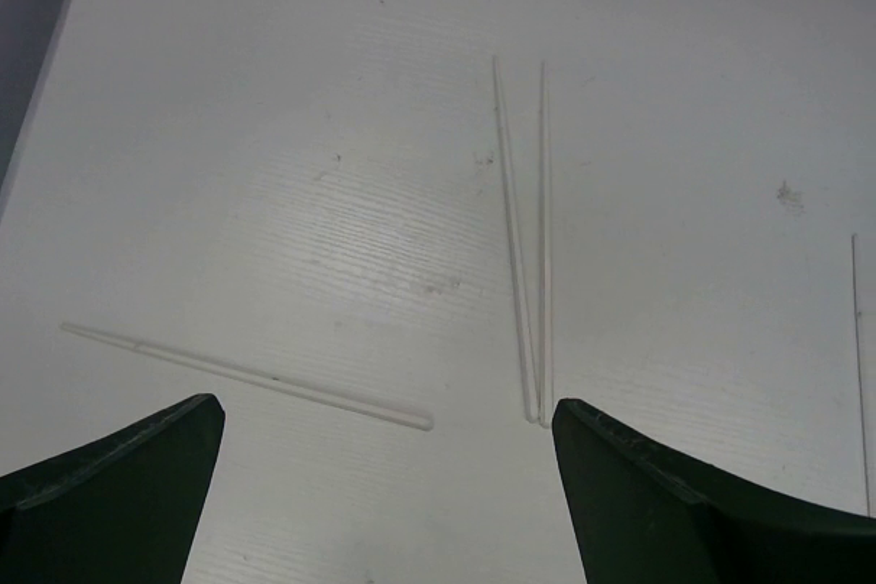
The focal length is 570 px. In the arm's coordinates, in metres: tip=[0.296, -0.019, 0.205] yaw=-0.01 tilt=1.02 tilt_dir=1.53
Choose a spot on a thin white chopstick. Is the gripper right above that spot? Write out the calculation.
Thin white chopstick: at (411, 418)
Spot straight below the gripper: (384, 415)
Error right in the picture ≈ 0.016 m
Error up in the picture ≈ -0.002 m
Picture right, in the arm's axes = (cos(yaw), sin(yaw)) = (cos(-0.01), sin(-0.01)) = (1.000, -0.010)
Picture up, in the arm's axes = (-sin(yaw), cos(yaw)) = (0.010, 1.000)
Move = error right × picture right + error up × picture up = 0.016 × (1.000, -0.010) + (-0.002) × (0.010, 1.000) = (0.016, -0.002) m
Goal = tip + move = (0.296, -0.019) + (0.016, -0.002) = (0.312, -0.021) m
Distance to move = √(0.016² + (-0.002)²) = 0.016 m
Lined up (within 0.02 m)? 0.016 < 0.02, so yes
